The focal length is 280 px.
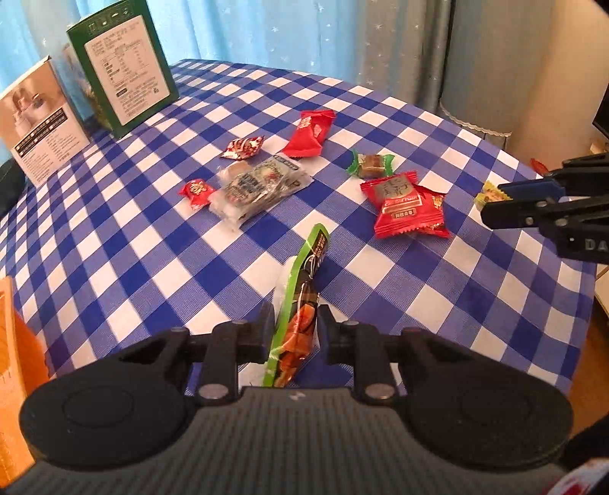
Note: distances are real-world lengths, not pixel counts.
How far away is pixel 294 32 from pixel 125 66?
58.3 centimetres

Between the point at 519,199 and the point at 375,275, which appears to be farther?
the point at 375,275

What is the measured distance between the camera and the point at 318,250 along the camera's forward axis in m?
0.176

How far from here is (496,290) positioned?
178 millimetres

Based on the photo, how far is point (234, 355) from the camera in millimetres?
78

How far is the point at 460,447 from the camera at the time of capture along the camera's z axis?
37 millimetres

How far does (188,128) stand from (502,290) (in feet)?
1.286

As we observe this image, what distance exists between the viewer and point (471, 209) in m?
0.224

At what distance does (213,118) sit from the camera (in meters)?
0.342

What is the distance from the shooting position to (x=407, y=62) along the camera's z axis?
90.9cm

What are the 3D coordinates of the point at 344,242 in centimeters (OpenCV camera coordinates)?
(3.7, 0.1, 21.9)

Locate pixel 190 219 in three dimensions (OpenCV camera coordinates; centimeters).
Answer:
(-9.7, -2.0, 24.8)

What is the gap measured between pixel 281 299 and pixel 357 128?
0.234 meters

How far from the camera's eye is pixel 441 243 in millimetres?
208

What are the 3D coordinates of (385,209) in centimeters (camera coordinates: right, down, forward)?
(6.4, -2.2, 19.7)

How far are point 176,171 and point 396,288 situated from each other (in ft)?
0.833

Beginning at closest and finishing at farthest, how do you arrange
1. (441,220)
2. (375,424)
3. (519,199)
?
1. (375,424)
2. (519,199)
3. (441,220)

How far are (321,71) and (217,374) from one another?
38.58 inches

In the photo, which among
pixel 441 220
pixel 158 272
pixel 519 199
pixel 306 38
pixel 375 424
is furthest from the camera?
pixel 306 38

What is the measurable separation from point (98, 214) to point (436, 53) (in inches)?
48.78

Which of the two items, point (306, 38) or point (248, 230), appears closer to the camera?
point (248, 230)

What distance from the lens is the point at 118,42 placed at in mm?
264
